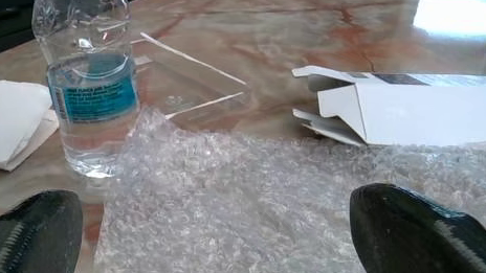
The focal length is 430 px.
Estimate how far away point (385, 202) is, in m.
0.086
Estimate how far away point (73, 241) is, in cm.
9.8
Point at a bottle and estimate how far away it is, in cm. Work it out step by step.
Pixel: (81, 10)
Edges: (45, 57), (131, 48)
Size in the image = sqrt((131 - 45)**2 + (57 - 48)**2) = 86 px
Real size ~ 4.8 cm
Distance from the camera = focal length * real size / size in the image = 430 * 4.8 / 86 = 24.0 cm
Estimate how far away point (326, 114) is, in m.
0.274
